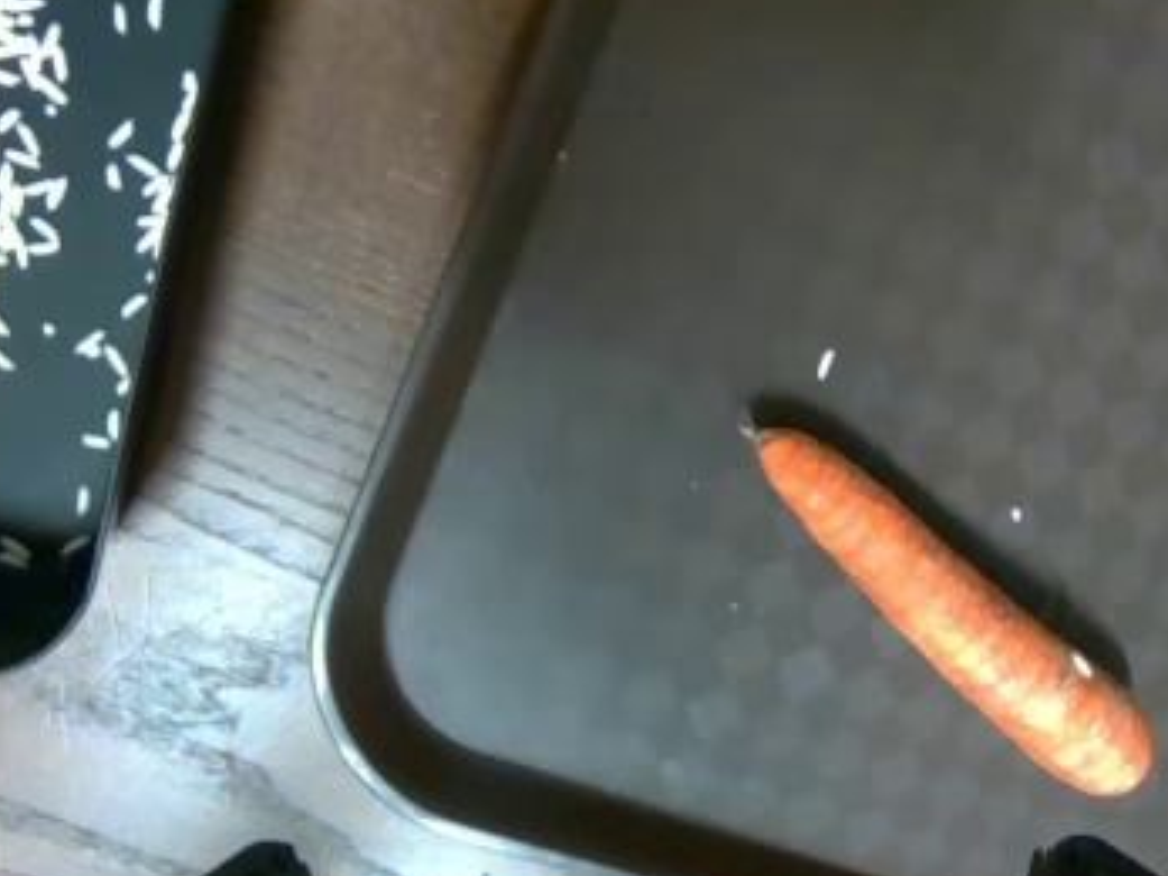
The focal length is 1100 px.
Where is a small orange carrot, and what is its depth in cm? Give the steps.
Location: (1055, 705)
Opposite edges: (753, 432), (1140, 781)
Size in pixels = √((1140 - 753)² + (781 - 432)²) = 521 px
Physical size ≈ 13.0 cm
Depth = focal length · physical size / size in pixels = 1100 · 13.0 / 521 = 27.4 cm
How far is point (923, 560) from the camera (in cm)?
25.1
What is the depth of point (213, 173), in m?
0.226
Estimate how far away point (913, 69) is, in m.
0.243
